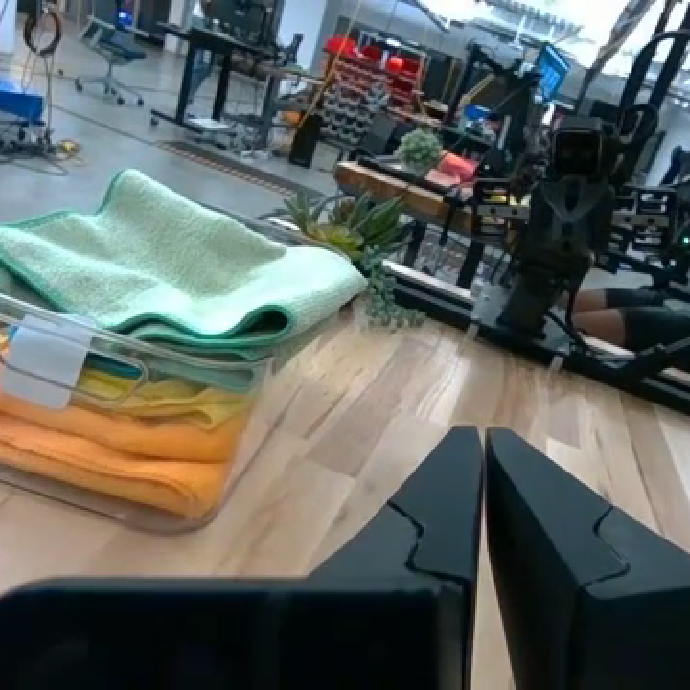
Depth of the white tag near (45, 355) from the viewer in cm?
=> 28.4 cm
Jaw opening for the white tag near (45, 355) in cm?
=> 3.4 cm
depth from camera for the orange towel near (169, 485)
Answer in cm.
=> 31.6 cm
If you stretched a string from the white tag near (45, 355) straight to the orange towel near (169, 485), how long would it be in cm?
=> 8.6 cm
